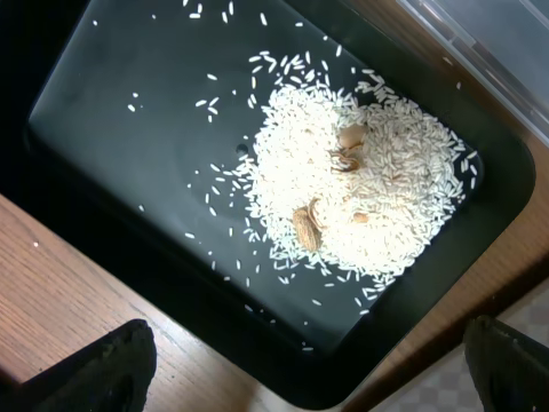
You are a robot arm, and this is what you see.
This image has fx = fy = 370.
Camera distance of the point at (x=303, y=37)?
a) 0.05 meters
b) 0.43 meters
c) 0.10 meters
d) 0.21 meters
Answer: d) 0.21 meters
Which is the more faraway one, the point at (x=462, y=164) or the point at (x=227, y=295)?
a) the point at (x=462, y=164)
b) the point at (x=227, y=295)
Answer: b) the point at (x=227, y=295)
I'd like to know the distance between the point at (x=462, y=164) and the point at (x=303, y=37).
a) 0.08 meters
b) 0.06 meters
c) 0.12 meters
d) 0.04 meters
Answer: c) 0.12 meters
